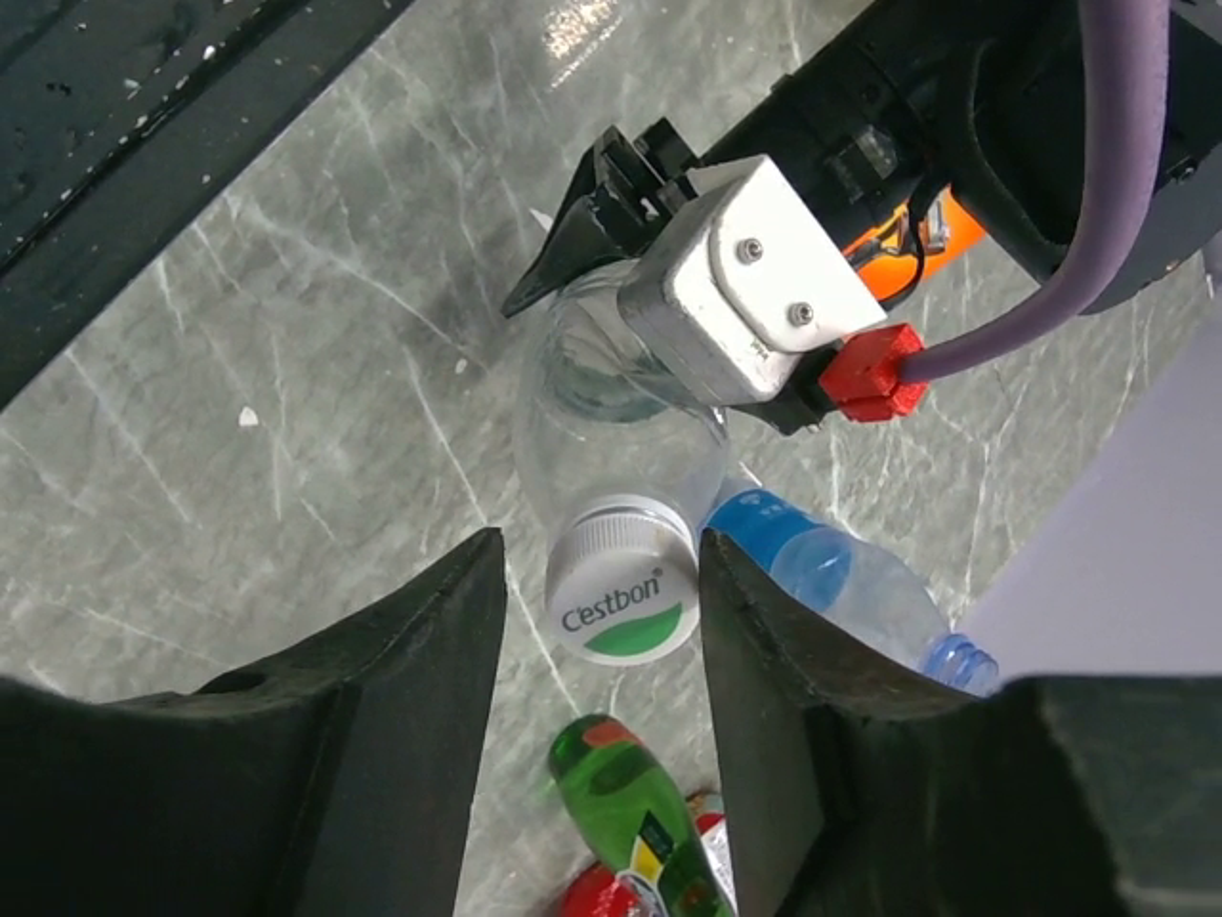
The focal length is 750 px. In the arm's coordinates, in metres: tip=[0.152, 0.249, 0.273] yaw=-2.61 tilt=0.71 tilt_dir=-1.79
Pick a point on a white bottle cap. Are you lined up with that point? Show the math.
White bottle cap: at (621, 564)
Where the gripper would land, going straight down: (598, 547)
Gap right in the image: about 0.003 m
Gap up in the image: about -0.003 m
Image right, in the arm's axes = (cos(yaw), sin(yaw)) = (cos(-2.61), sin(-2.61)) = (-0.862, -0.507)
Image up, in the arm's axes = (-sin(yaw), cos(yaw)) = (0.507, -0.862)
Move = gap right * image right + gap up * image up = 0.003 * (-0.862, -0.507) + (-0.003) * (0.507, -0.862) = (-0.004, 0.001) m
Goal = tip + move = (0.152, 0.249) + (-0.004, 0.001) = (0.148, 0.250) m
Length of the move = sqrt((-0.004)^2 + 0.001^2) = 0.004 m
Lined up (within 0.02 m)? 0.004 < 0.02, so yes
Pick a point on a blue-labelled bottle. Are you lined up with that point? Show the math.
Blue-labelled bottle: at (846, 577)
Where the gripper would land, going straight down: (598, 547)
Gap right in the image: about 0.207 m
Gap up in the image: about -0.133 m
Image right, in the arm's axes = (cos(yaw), sin(yaw)) = (cos(-2.61), sin(-2.61)) = (-0.862, -0.507)
Image up, in the arm's axes = (-sin(yaw), cos(yaw)) = (0.507, -0.862)
Move = gap right * image right + gap up * image up = 0.207 * (-0.862, -0.507) + (-0.133) * (0.507, -0.862) = (-0.246, 0.010) m
Goal = tip + move = (0.152, 0.249) + (-0.246, 0.010) = (-0.094, 0.259) m
Length of the move = sqrt((-0.246)^2 + 0.010^2) = 0.246 m
Lined up (within 0.02 m)? 0.246 >= 0.02, so no
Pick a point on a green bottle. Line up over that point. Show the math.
Green bottle: at (625, 803)
Where the gripper would land, going straight down: (598, 547)
Gap right in the image: about 0.111 m
Gap up in the image: about -0.299 m
Image right, in the arm's axes = (cos(yaw), sin(yaw)) = (cos(-2.61), sin(-2.61)) = (-0.862, -0.507)
Image up, in the arm's axes = (-sin(yaw), cos(yaw)) = (0.507, -0.862)
Move = gap right * image right + gap up * image up = 0.111 * (-0.862, -0.507) + (-0.299) * (0.507, -0.862) = (-0.247, 0.201) m
Goal = tip + move = (0.152, 0.249) + (-0.247, 0.201) = (-0.095, 0.450) m
Length of the move = sqrt((-0.247)^2 + 0.201^2) = 0.318 m
Already lined up (within 0.02 m)? 0.318 >= 0.02, so no
